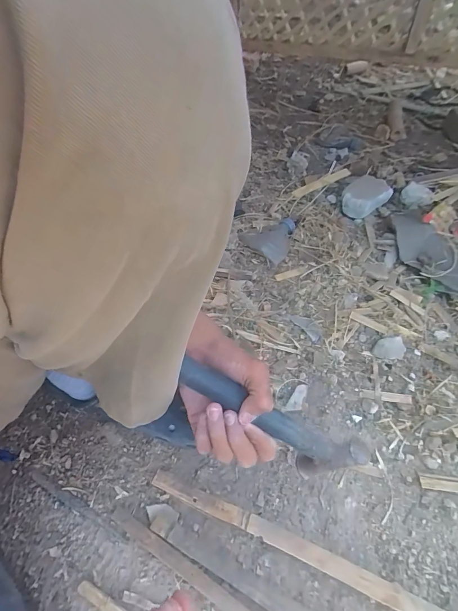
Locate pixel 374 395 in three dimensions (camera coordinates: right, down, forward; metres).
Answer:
(0.223, 0.139, 0.520)

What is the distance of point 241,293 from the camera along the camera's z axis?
2.058 feet

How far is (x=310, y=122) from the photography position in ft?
3.498

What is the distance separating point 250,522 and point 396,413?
0.266 m

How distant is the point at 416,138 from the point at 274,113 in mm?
435

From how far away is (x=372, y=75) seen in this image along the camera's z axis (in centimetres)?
124.0

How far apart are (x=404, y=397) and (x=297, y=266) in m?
0.302

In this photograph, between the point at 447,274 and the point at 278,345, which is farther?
the point at 447,274

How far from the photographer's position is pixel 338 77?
1.329 metres

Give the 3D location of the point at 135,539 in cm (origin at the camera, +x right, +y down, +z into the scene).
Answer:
(-11.1, 27.9, 40.3)

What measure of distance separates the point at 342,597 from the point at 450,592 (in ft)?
0.397

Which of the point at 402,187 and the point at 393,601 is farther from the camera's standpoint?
the point at 402,187

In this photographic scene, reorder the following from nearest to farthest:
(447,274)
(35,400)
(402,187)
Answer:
1. (35,400)
2. (447,274)
3. (402,187)

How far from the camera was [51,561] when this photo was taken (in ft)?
1.289

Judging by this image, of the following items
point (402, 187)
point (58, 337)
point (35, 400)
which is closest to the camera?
point (58, 337)

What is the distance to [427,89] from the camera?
4.038ft

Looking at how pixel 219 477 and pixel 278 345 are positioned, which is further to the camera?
pixel 278 345

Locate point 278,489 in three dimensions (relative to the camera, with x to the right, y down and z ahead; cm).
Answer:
(6.4, 24.1, 44.3)

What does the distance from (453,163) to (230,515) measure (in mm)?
1004

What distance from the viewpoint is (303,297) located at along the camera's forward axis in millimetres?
628

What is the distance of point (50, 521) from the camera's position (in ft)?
1.363

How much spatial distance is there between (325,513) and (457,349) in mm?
351

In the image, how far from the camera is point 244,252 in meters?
0.697
